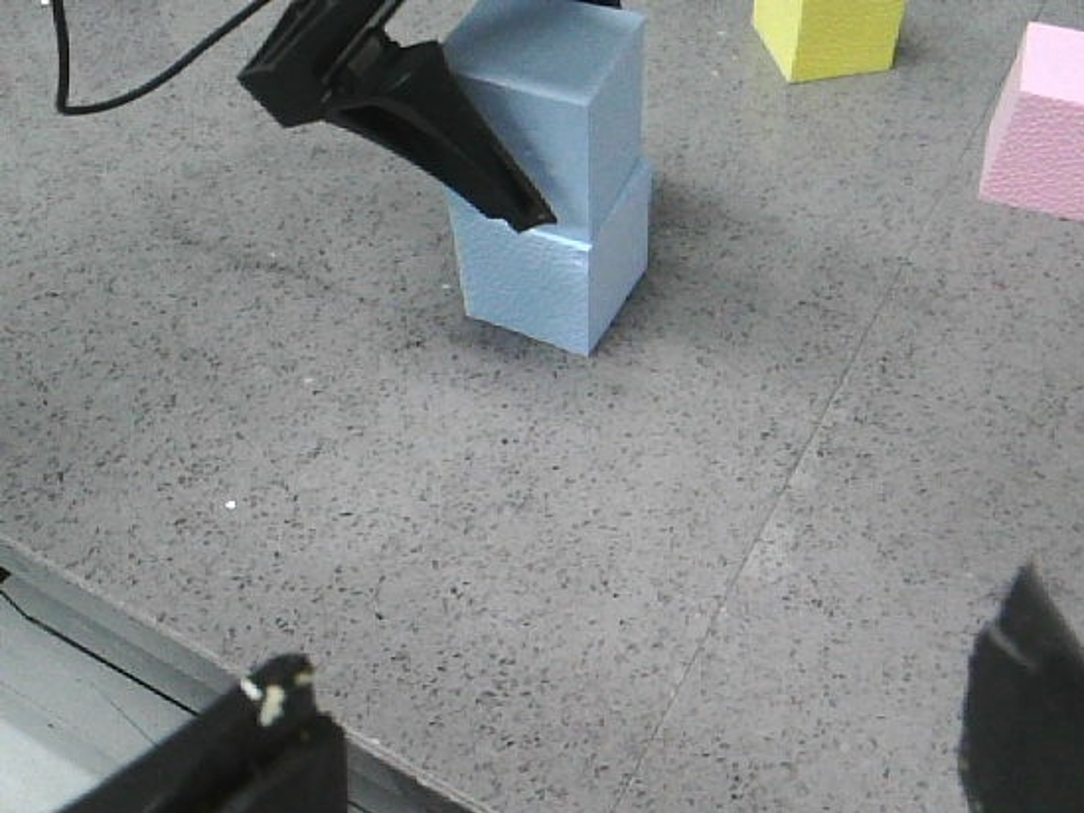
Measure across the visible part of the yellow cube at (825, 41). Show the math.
Real size ~ 7.0 cm
Edges: (765, 41), (895, 41)
Size in pixels = 895 - 765 = 130 px
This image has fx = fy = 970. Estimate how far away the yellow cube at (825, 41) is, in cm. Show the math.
Distance = focal length * real size / size in pixels = 970 * 7.0 / 130 = 52.2 cm
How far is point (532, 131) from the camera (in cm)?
33.2
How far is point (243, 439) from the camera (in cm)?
37.8
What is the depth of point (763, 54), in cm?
54.8
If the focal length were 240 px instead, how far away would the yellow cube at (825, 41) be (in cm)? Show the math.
Distance = focal length * real size / size in pixels = 240 * 7.0 / 130 = 12.9 cm
